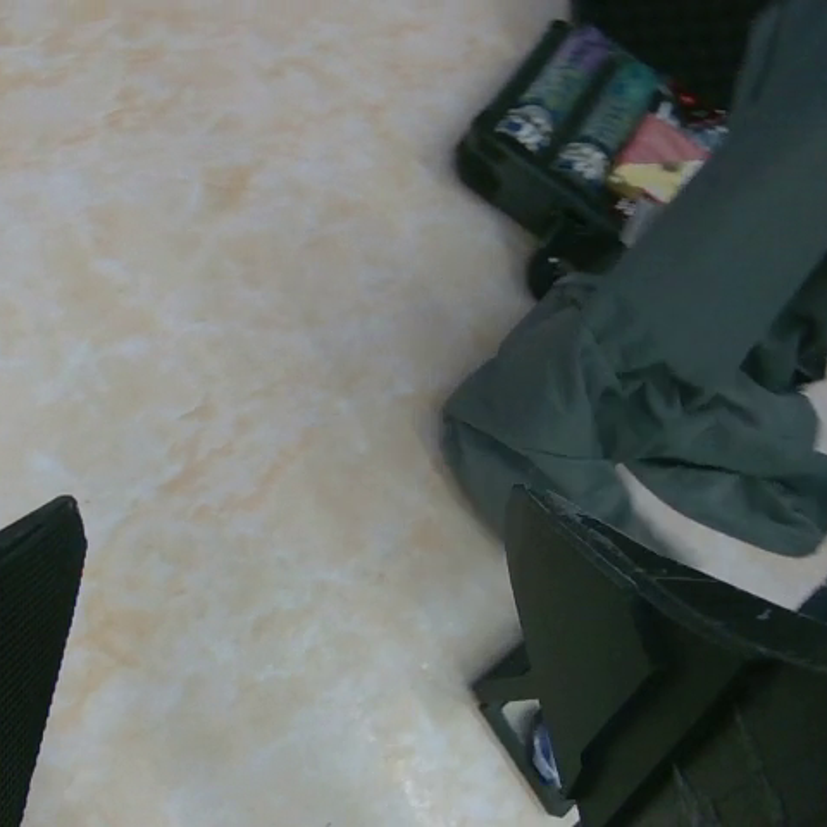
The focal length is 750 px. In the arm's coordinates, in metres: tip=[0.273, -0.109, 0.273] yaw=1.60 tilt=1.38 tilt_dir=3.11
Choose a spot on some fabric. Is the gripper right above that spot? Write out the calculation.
Fabric: pixel (653, 369)
Going straight down, the gripper lands at: (156, 692)
Offset right in the image: about 0.251 m
Offset up in the image: about 0.168 m
Image right, in the arm's axes = (cos(yaw), sin(yaw)) = (cos(1.60), sin(1.60)) = (-0.029, 1.000)
Image up, in the arm's axes = (-sin(yaw), cos(yaw)) = (-1.000, -0.029)
Move = offset right * image right + offset up * image up = 0.251 * (-0.029, 1.000) + 0.168 * (-1.000, -0.029) = (-0.175, 0.246) m
New position = tip + move = (0.273, -0.109) + (-0.175, 0.246) = (0.098, 0.137) m
Length of the move = sqrt((-0.175)^2 + 0.246^2) = 0.302 m
Lined up (within 0.02 m)? 0.302 >= 0.02, so no
